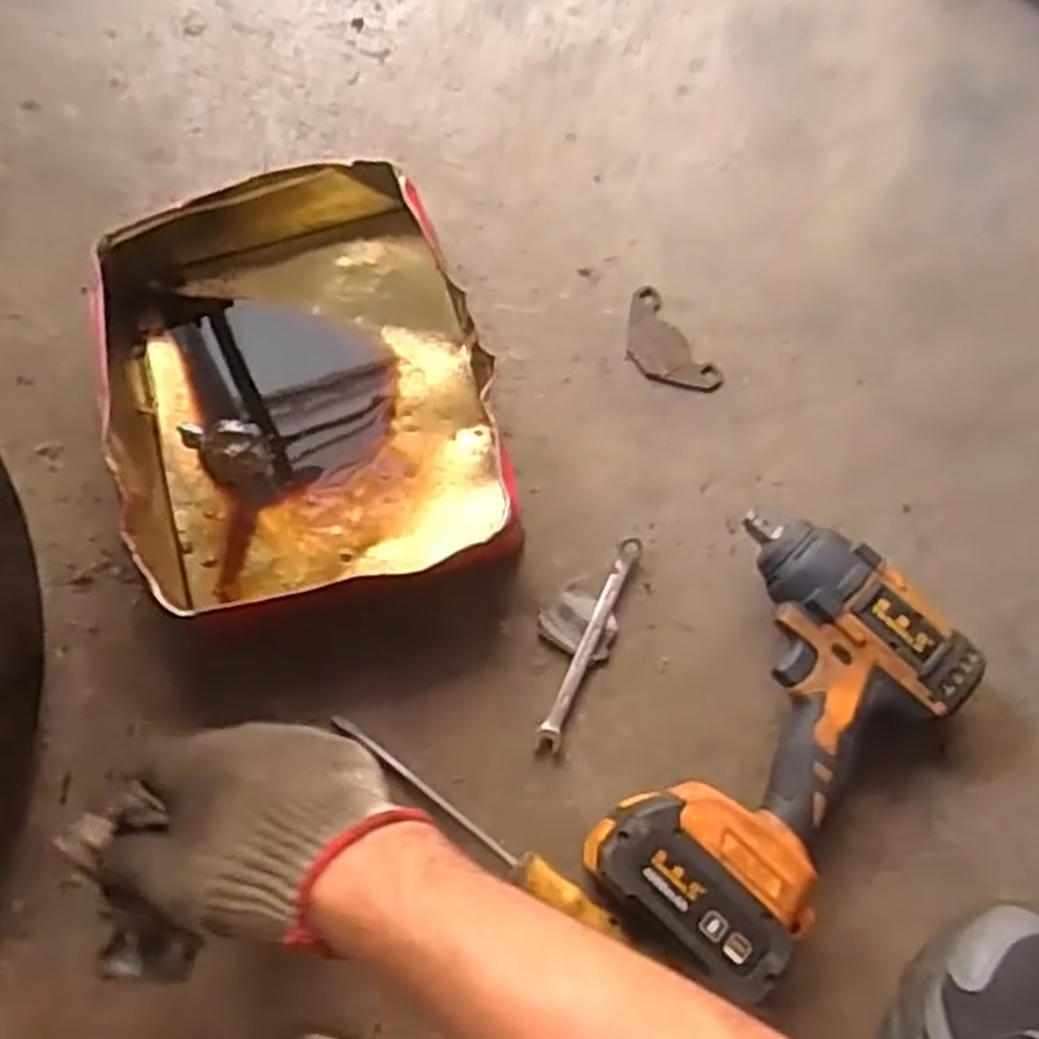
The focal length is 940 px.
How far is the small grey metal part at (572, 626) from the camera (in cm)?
57.2
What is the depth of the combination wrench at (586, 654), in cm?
57.0
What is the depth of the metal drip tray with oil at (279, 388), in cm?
59.1
